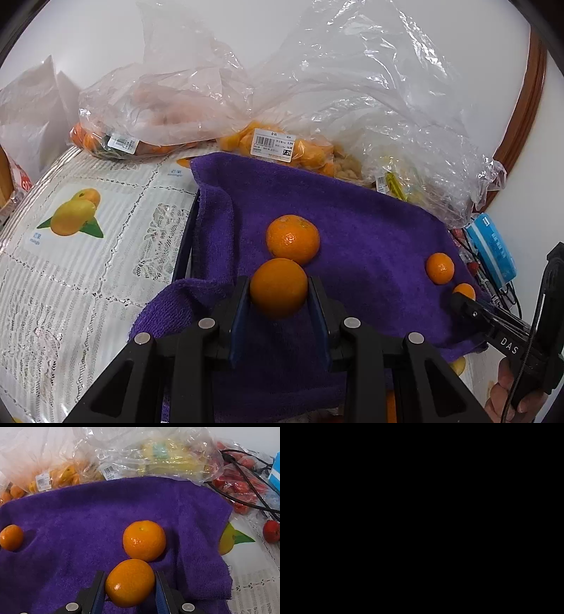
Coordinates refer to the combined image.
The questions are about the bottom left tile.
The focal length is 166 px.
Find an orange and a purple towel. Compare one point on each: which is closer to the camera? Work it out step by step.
Orange: at (144, 540), depth ≈ 14.6 cm
Purple towel: at (87, 511), depth ≈ 23.6 cm
Compare the depths: 14.6 < 23.6
Closer to the camera: orange
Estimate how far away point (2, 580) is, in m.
0.172
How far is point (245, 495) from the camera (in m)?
0.174
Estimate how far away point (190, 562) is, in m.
0.120
